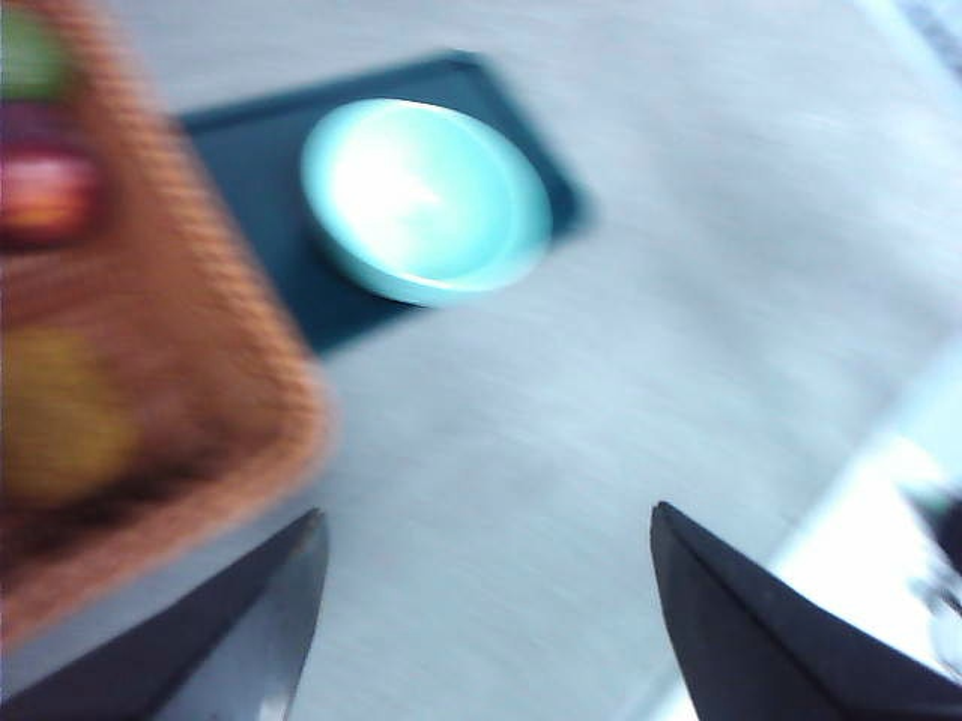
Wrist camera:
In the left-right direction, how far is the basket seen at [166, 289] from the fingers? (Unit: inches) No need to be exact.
6 to the left
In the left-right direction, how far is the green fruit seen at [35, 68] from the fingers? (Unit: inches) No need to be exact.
8 to the left
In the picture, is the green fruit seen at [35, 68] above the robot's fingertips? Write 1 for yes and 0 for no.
1
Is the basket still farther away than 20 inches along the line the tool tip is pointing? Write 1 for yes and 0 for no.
0
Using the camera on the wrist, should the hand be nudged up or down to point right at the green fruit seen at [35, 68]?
up
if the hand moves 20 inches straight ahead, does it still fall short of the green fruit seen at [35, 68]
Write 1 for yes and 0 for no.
0
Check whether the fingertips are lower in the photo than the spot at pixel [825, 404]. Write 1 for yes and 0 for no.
1
